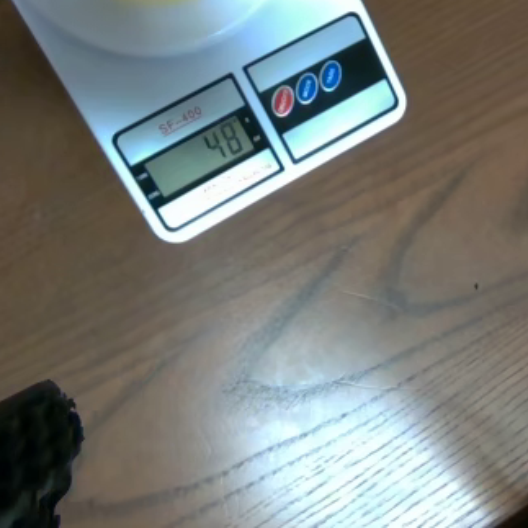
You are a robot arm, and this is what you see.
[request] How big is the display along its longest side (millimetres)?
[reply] ~52 millimeters
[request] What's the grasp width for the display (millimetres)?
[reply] ~20 millimeters
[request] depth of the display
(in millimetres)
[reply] ~271 millimeters
